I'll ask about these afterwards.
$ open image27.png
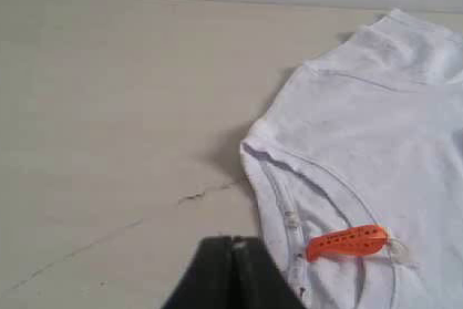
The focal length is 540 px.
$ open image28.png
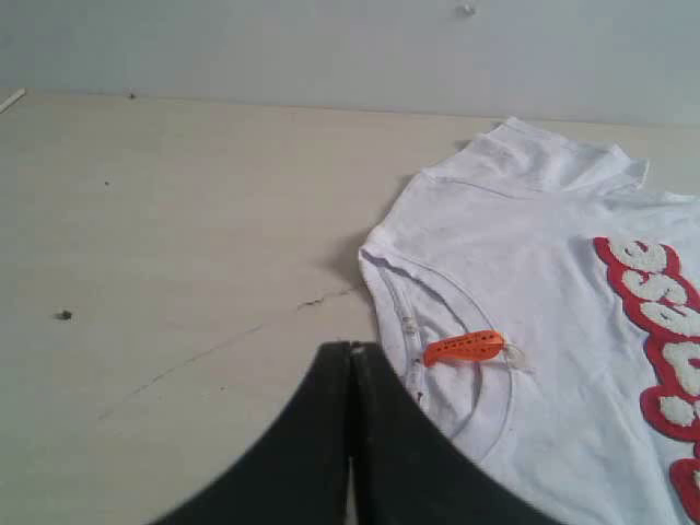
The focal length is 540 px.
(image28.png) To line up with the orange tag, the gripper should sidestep right.
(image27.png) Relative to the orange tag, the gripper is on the left.
